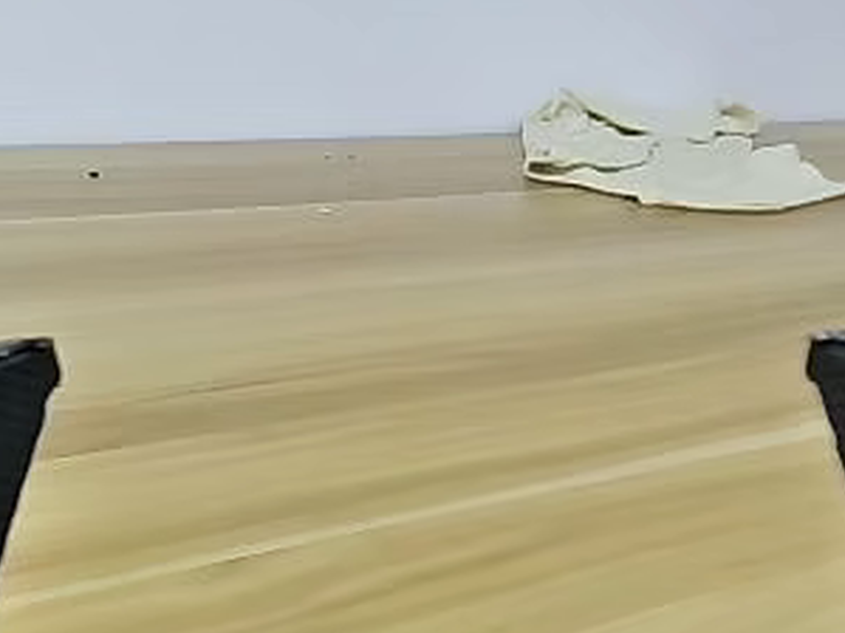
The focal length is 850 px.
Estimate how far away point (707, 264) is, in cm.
45.9
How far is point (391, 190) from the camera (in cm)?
55.2
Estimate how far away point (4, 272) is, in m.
0.397
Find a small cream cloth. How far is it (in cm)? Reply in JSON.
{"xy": [696, 159], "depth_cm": 63.3}
